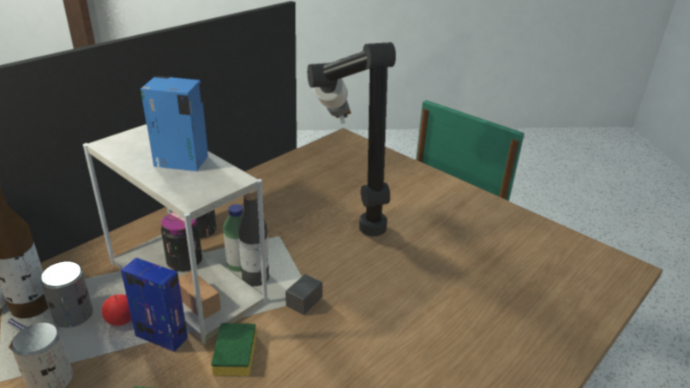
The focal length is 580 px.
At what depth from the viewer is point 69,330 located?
1147 mm

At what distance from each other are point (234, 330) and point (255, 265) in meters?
0.162

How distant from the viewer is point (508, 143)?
2111mm

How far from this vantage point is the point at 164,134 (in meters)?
1.054

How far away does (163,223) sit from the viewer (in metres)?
1.236

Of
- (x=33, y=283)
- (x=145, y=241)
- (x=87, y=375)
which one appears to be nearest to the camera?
(x=87, y=375)

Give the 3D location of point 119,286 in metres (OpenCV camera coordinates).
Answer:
(-0.481, 0.198, 1.257)

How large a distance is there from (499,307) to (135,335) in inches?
29.19

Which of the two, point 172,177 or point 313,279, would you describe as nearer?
point 172,177

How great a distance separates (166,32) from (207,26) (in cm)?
13.0

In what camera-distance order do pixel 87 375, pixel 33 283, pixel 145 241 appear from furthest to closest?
pixel 145 241 → pixel 33 283 → pixel 87 375

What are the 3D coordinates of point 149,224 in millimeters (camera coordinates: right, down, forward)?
(-480, 76, 1448)

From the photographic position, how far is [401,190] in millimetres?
1624

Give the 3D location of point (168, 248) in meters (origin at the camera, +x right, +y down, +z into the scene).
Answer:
(-0.374, 0.116, 1.248)

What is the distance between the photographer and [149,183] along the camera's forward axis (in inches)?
41.16

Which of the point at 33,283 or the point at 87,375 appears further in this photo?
the point at 33,283

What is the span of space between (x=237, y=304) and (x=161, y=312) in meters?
0.178

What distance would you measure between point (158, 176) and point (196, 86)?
0.585 feet

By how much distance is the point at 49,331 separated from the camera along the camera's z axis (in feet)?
3.267

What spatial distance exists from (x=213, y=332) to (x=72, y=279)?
0.281 metres

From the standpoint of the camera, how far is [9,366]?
1.069 meters

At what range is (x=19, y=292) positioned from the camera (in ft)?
3.719
